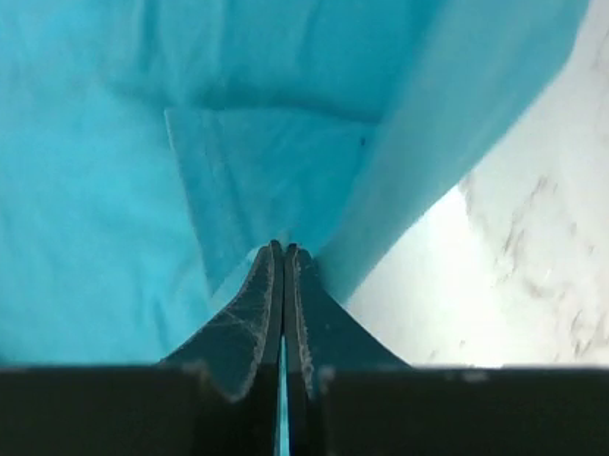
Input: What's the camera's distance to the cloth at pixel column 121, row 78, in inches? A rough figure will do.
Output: 10in
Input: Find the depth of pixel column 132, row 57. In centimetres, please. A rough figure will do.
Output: 26cm
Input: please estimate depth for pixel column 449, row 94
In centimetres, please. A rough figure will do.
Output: 25cm
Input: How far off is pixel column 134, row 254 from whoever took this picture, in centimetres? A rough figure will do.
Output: 28cm
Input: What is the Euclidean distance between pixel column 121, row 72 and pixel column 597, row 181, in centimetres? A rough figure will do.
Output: 22cm
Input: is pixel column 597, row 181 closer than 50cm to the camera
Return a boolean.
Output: true
